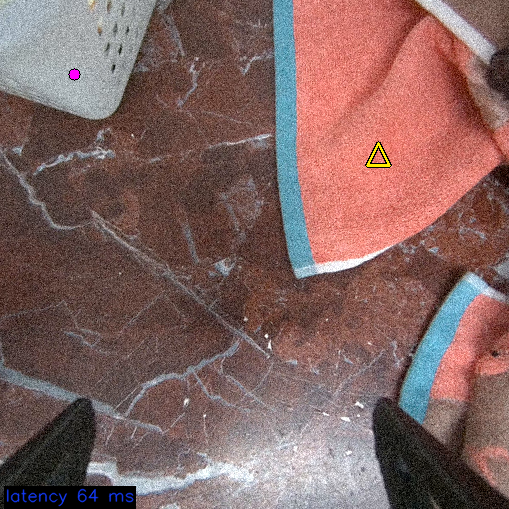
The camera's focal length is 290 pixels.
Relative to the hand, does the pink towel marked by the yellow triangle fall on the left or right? Right.
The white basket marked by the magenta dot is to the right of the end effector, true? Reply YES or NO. NO.
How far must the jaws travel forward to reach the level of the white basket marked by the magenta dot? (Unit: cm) Around 8.8 cm.
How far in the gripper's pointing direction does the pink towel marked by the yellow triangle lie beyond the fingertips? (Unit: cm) Around 11.6 cm.
